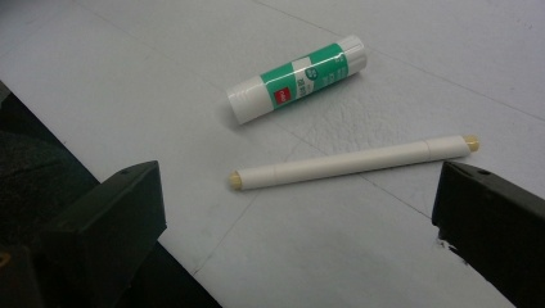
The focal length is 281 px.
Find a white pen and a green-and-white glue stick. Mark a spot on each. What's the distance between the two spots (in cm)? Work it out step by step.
White pen: at (354, 160), depth ≈ 16.9 cm
Green-and-white glue stick: at (296, 77), depth ≈ 18.3 cm
Difference in the image plane ≈ 6.4 cm
Depth difference = 18.3 - 16.9 = 1.4 cm
Straight-line distance = √(difference in the image plane² + depth difference²) = √(6.4² + 1.4²) = 6.6 cm
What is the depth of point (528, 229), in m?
0.061
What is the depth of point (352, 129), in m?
0.187
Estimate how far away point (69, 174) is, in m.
0.204
